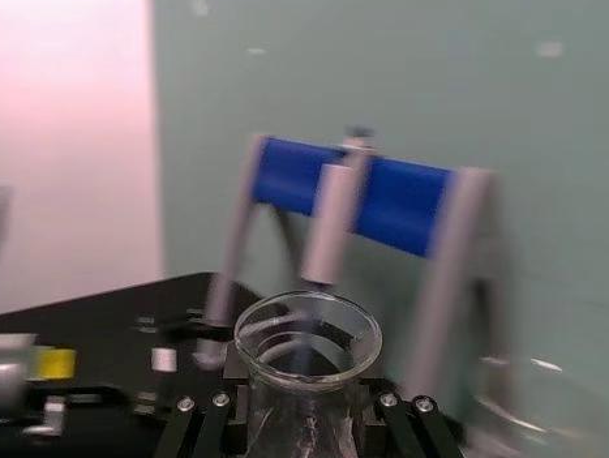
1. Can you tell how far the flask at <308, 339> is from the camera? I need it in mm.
167 mm.
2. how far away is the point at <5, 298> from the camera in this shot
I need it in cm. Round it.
100 cm.
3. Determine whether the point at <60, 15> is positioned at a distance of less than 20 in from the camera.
No.
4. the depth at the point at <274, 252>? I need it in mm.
765 mm.
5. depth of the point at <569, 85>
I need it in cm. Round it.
39 cm.
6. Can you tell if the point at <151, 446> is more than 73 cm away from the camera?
No.
